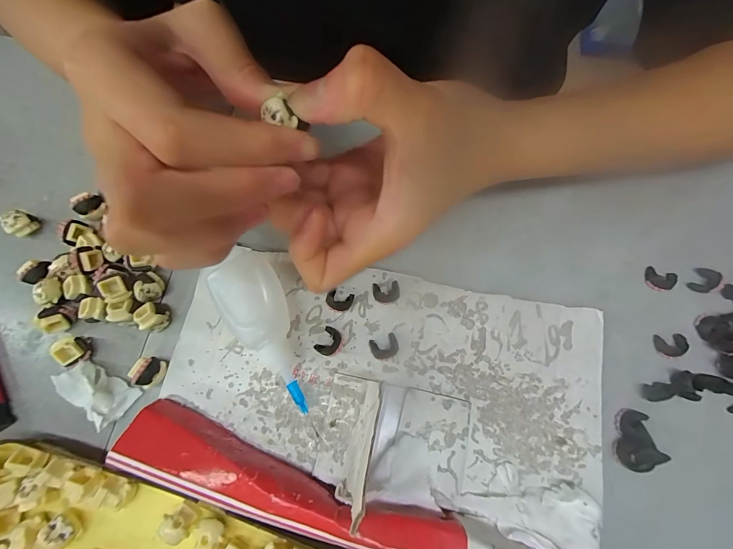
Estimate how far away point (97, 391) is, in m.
0.170
